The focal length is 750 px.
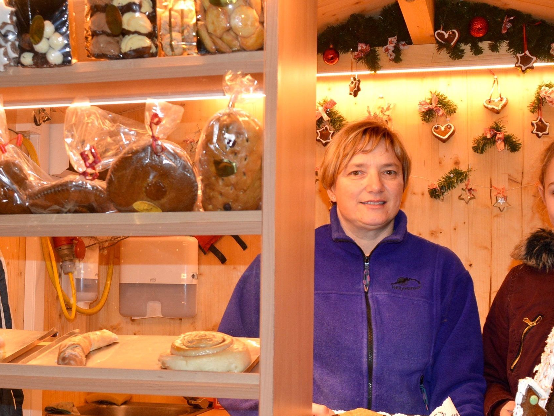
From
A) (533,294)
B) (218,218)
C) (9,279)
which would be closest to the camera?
(218,218)

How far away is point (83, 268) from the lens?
13.3 feet

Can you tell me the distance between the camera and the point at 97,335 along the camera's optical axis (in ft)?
5.70

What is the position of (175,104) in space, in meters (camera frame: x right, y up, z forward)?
(-0.24, 0.25, 1.78)

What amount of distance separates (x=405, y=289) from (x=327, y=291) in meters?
0.24

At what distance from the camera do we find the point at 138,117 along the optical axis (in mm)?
2015

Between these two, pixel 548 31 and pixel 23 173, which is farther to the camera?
pixel 548 31

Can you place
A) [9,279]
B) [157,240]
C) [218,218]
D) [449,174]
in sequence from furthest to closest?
[449,174] → [9,279] → [157,240] → [218,218]

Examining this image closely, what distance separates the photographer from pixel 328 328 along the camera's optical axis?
2.30 meters

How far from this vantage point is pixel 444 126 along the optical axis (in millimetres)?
4581

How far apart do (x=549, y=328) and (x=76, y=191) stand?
1.29 metres

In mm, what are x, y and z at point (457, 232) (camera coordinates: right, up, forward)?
(1095, -150, 4576)

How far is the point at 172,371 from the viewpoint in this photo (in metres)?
1.49

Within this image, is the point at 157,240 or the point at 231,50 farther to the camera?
the point at 157,240

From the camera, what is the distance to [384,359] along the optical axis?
2.26 metres

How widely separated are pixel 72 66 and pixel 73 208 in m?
0.31

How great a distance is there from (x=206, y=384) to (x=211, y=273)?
4.30ft

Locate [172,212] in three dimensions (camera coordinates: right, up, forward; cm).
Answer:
(-21, -1, 150)

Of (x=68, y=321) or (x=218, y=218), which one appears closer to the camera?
(x=218, y=218)

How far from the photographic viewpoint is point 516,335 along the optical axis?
6.91ft

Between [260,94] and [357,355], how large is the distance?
103cm

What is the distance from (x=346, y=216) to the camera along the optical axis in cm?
238

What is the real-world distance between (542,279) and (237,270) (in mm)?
863
